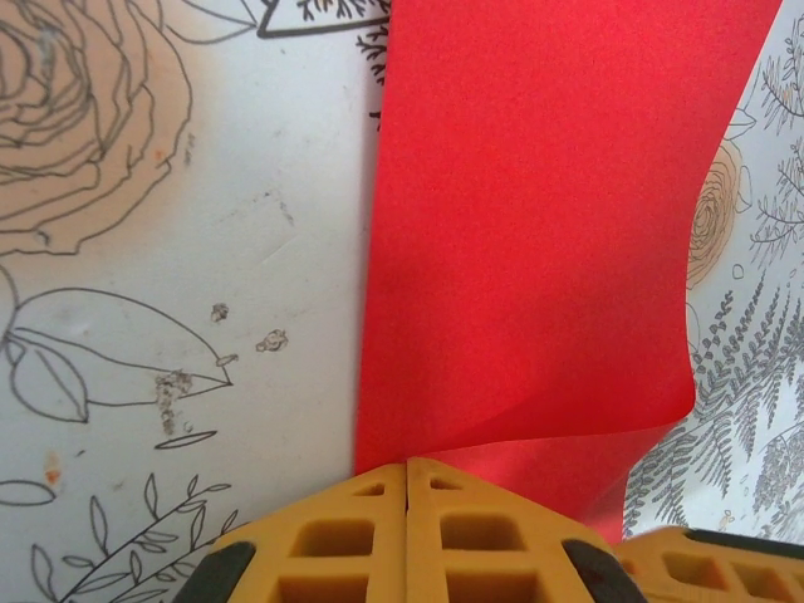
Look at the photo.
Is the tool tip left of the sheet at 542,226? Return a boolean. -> True
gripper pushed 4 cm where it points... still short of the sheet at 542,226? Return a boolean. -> False
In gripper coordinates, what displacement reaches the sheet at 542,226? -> Right 2.5 cm, then up 4.4 cm, then forward 2.2 cm
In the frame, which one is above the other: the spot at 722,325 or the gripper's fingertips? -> The spot at 722,325
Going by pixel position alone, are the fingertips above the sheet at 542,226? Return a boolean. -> False
